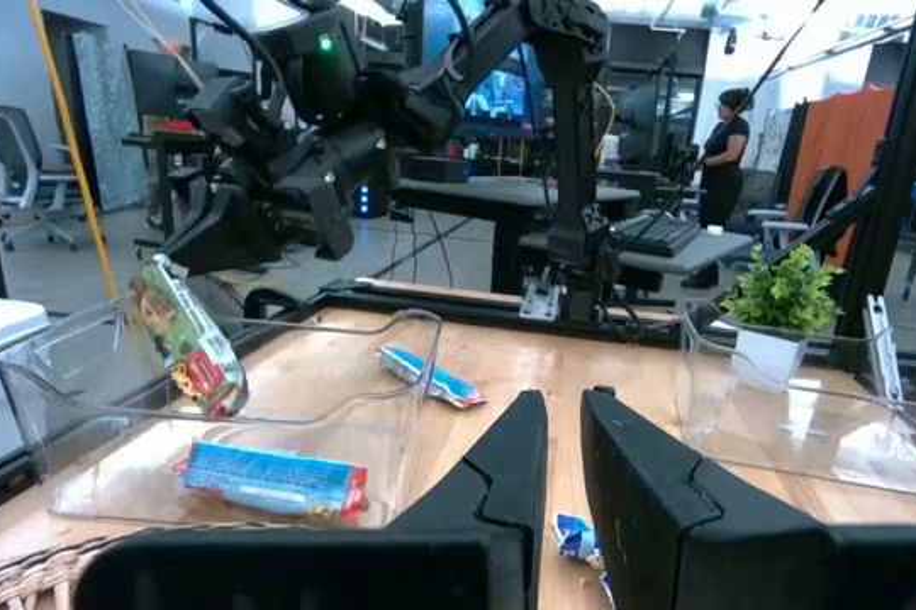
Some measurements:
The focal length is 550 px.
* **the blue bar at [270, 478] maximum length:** 116 millimetres
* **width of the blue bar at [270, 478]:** 38 millimetres
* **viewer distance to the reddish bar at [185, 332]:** 344 millimetres
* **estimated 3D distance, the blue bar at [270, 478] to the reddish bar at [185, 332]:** 109 millimetres
